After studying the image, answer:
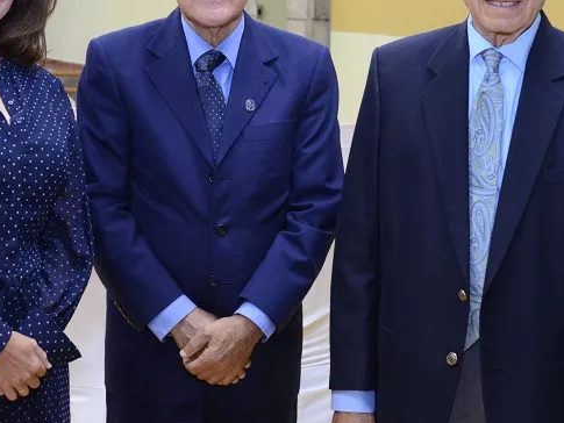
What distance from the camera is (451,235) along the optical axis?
2056mm

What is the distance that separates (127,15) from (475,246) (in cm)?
1356

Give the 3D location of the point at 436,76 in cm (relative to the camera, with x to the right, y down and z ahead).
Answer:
(28, -24, 212)

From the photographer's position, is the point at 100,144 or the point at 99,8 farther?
the point at 99,8

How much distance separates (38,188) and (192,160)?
1.07ft

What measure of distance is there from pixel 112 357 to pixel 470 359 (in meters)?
0.83

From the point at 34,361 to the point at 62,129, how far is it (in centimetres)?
45

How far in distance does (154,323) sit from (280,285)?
26 cm

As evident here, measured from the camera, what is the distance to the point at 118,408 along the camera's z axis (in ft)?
8.26

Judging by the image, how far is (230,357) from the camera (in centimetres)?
241

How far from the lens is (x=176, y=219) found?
2.43 m

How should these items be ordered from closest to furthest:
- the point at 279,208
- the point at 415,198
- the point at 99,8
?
the point at 415,198
the point at 279,208
the point at 99,8

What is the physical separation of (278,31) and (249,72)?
4.9 inches

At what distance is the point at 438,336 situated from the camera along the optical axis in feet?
6.79

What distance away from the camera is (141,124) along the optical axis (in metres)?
2.45

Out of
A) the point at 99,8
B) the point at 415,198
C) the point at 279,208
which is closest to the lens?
the point at 415,198

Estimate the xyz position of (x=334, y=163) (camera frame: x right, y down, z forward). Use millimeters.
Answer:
(112, -103, 2534)

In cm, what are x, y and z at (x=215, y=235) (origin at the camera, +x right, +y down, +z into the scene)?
(-13, 5, 243)

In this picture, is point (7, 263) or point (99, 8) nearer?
point (7, 263)

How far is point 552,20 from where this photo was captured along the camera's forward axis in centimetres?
753

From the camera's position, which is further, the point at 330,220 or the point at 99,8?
the point at 99,8

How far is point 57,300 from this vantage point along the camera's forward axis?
7.46 feet

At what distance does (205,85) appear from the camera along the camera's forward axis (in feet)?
8.20
